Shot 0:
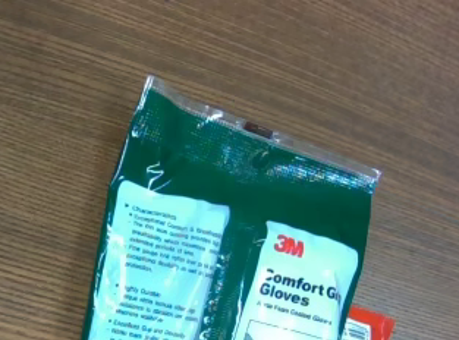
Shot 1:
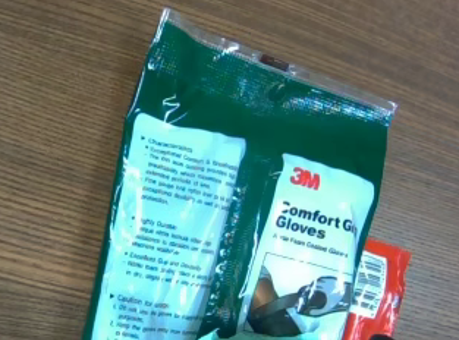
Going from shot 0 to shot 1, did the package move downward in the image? no
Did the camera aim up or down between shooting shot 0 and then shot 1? down
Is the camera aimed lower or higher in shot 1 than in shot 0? lower
